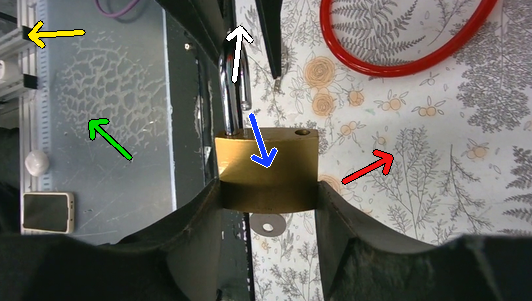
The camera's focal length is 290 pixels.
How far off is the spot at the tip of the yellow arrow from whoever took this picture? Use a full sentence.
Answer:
The spot at the tip of the yellow arrow is at a depth of 635 millimetres.
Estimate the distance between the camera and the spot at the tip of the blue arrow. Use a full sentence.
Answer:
Looking through the camera, the spot at the tip of the blue arrow is about 127 millimetres away.
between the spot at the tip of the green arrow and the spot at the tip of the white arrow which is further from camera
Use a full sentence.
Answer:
Given the spot at the tip of the green arrow and the spot at the tip of the white arrow, the farther one from the lens is the spot at the tip of the green arrow.
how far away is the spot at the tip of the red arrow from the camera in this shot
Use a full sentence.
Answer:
The range from the camera to the spot at the tip of the red arrow is 312 millimetres.
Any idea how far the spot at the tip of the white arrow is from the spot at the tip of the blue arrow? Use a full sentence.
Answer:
The distance of the spot at the tip of the white arrow from the spot at the tip of the blue arrow is about 334 millimetres.
